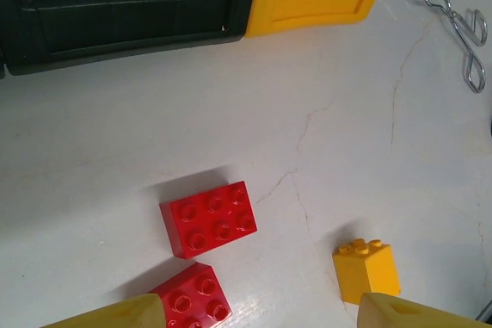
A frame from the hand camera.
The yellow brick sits seventeen centimetres from the gripper's fingertips.
